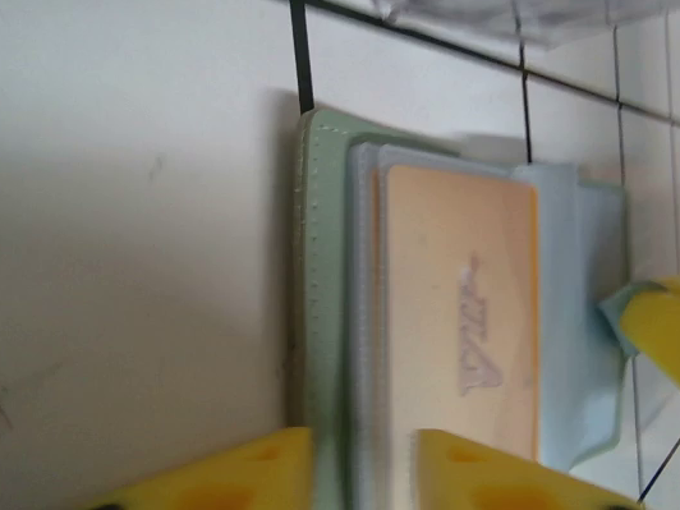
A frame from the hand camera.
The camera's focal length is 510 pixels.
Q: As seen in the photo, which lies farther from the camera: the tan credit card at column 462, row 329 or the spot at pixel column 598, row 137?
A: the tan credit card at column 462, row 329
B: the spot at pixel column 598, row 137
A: B
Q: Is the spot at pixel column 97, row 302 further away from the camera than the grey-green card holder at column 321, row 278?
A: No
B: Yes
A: A
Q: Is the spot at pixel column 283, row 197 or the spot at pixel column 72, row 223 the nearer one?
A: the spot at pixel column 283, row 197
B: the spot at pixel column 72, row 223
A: B
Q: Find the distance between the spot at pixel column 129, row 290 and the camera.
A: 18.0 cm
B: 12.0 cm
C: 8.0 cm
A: C
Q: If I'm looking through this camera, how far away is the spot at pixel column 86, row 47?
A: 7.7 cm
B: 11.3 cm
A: A
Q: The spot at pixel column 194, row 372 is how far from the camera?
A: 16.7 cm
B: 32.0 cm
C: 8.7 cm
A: C
